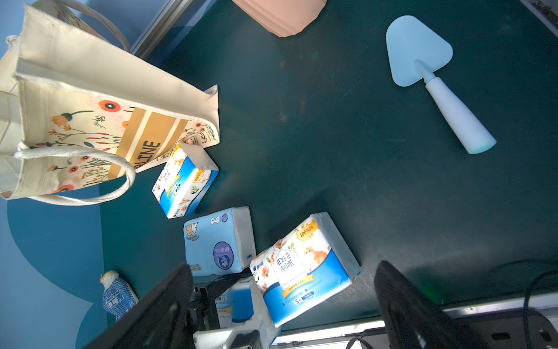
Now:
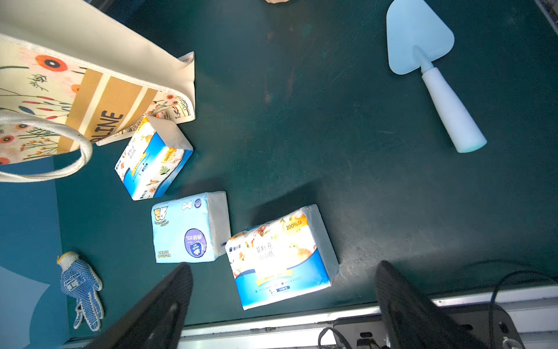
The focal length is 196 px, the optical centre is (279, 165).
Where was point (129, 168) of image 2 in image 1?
[164, 190]
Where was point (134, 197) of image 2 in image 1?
[169, 215]
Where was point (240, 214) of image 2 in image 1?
[263, 228]
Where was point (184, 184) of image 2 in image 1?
[212, 202]
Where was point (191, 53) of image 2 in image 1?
[215, 86]
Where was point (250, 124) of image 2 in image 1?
[269, 143]
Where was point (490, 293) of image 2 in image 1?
[523, 298]
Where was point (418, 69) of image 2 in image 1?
[421, 80]
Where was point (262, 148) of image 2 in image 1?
[280, 164]
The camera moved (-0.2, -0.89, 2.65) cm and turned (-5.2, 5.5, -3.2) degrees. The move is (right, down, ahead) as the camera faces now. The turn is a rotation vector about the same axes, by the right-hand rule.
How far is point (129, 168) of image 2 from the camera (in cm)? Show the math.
In image 1: (164, 190)
Lens distortion: small
With the camera's turn undone = (164, 190) rotated by (5.2, -5.5, 3.2) degrees = (137, 166)
Parallax in x = 137 - 129 = 8 px, too small to triangulate
Depth: about 37.8 cm
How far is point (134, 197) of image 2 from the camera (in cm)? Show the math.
In image 1: (169, 215)
Lens distortion: small
With the camera's turn undone = (169, 215) rotated by (5.2, -5.5, 3.2) degrees = (143, 192)
Parallax in x = 143 - 134 = 9 px, too small to triangulate
Depth: about 37.6 cm
